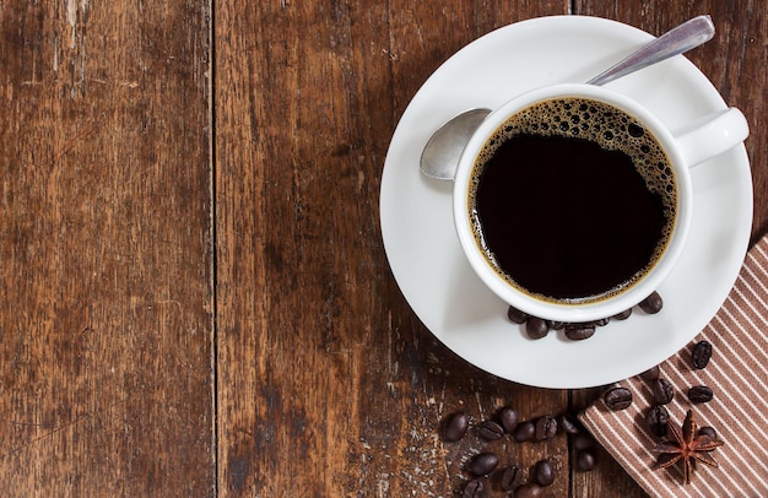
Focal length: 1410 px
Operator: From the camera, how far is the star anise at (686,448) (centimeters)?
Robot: 59.0cm
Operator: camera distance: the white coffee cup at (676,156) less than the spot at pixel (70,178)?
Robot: yes
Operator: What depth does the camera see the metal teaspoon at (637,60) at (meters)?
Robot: 0.535m
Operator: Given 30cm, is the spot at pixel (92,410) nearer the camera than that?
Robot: no
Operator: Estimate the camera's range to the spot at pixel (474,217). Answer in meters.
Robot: 0.546m
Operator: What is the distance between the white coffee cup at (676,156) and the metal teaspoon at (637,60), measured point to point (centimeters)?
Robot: 4.7cm
